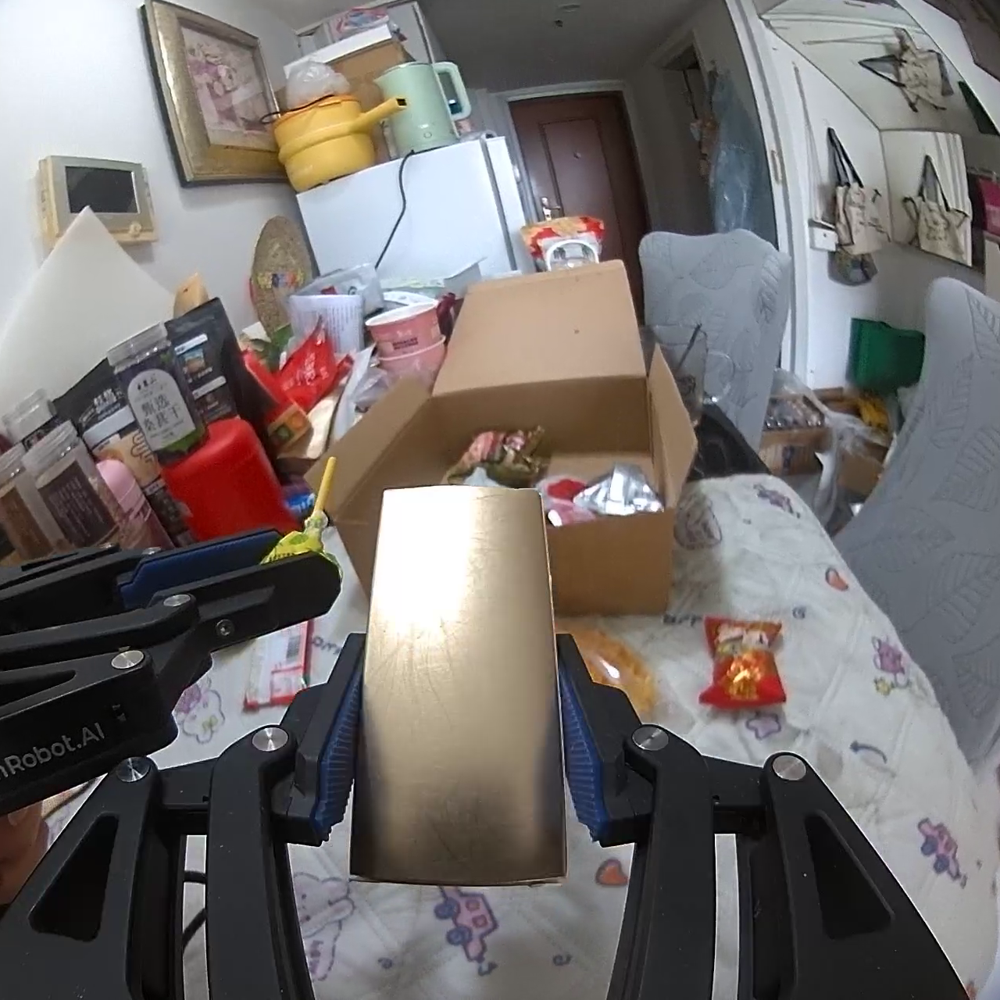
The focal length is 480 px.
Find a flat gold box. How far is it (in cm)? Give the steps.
Position in the image: (462, 672)
Endpoints: (363, 682), (557, 690)
Apparent size = √((557 − 363)² + (690 − 682)²) = 194 px
Actual size ≈ 4.2 cm
Depth = focal length × actual size ÷ apparent size = 480 × 4.2 ÷ 194 = 10.4 cm
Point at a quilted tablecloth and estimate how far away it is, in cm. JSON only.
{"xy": [820, 735], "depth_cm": 19.4}
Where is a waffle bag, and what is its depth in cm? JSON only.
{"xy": [618, 666], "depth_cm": 24.6}
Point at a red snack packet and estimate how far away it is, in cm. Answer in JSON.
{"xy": [741, 662], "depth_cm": 23.0}
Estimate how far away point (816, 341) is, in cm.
151.9
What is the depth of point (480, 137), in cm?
84.1
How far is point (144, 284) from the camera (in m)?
0.541
